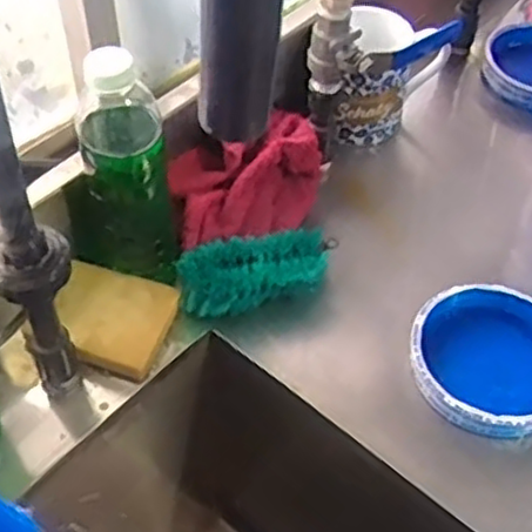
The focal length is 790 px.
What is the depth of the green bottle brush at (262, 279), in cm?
65.2
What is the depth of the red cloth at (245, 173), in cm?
68.7
